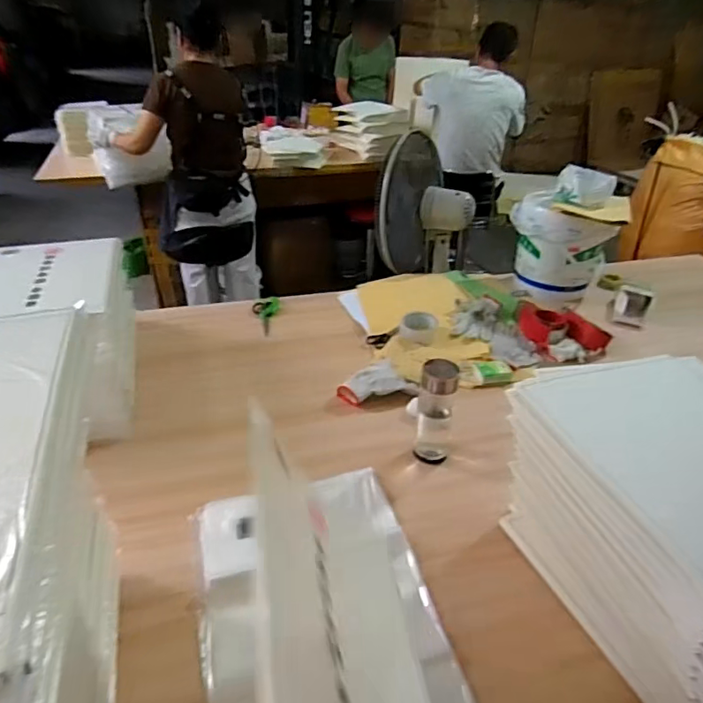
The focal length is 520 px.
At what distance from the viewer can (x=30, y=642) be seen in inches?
10.53

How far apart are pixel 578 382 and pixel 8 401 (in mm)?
625

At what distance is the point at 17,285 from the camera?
3.169 feet

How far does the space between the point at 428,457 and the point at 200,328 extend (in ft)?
2.20

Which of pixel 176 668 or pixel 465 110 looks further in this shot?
pixel 465 110

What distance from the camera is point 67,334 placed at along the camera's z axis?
1.595 ft

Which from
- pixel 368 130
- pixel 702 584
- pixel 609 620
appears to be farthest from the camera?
pixel 368 130

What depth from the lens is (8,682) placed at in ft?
0.81

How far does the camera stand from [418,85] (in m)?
2.50

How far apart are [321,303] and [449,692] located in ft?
3.14

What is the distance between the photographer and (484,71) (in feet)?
7.29

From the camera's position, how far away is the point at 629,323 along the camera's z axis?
1326mm

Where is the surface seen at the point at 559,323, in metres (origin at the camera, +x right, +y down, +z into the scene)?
(0.482, -0.064, 1.198)

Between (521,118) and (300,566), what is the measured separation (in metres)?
2.42

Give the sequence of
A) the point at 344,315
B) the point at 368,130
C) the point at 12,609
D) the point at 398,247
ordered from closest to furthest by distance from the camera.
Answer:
the point at 12,609 → the point at 344,315 → the point at 398,247 → the point at 368,130

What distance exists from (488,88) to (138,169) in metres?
1.60

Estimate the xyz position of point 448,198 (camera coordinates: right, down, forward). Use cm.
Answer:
(27.8, -44.0, 148.5)

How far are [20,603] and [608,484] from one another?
537mm

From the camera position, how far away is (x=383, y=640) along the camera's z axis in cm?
50.1

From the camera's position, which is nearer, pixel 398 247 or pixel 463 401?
pixel 463 401

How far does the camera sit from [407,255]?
164.5 cm

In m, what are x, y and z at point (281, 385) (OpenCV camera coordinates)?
(-0.153, 0.074, 1.130)

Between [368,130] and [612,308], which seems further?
[368,130]
